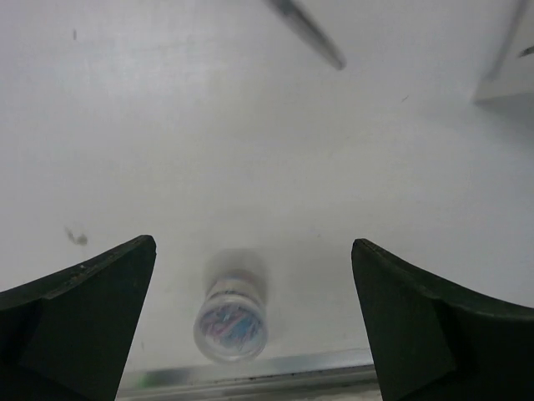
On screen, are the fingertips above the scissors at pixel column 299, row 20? No.
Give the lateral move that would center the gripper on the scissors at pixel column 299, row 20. About 3.3 cm to the right.
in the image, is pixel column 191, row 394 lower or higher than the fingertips In the image, pixel column 191, row 394 appears lower than the fingertips.
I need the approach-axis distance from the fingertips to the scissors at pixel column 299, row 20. Around 20.2 cm forward.
